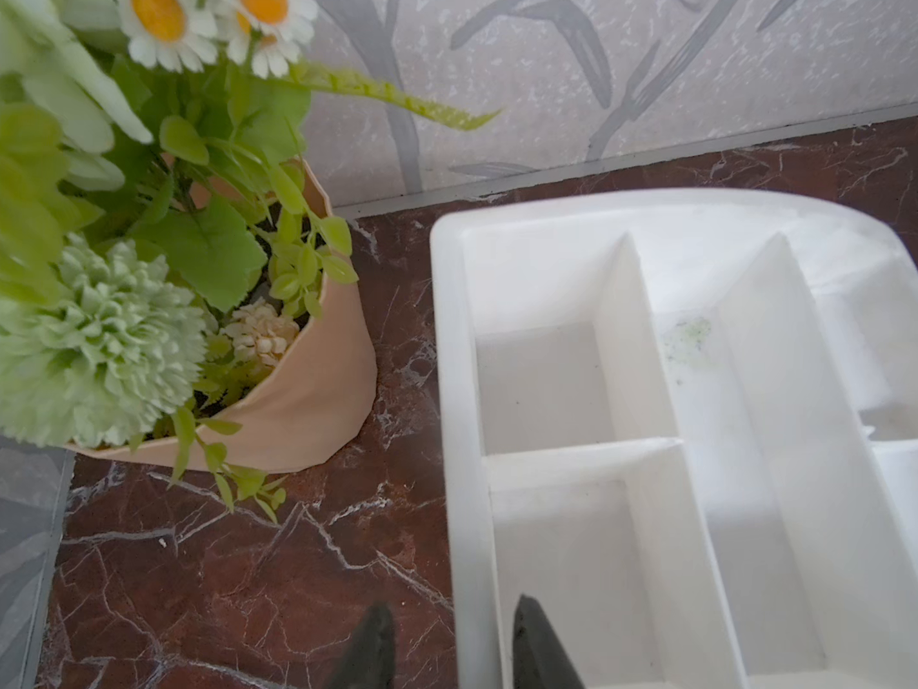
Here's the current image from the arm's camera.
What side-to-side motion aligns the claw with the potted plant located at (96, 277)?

Left: 3.9 in

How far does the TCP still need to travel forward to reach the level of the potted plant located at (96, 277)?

2.3 in

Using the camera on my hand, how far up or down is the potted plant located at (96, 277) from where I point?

Up: 2.2 in

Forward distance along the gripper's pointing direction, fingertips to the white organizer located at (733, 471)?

2.5 in

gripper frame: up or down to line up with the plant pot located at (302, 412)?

Down

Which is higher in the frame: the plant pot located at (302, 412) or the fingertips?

The plant pot located at (302, 412)

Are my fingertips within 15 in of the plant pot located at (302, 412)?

Yes

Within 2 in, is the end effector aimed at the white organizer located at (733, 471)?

No

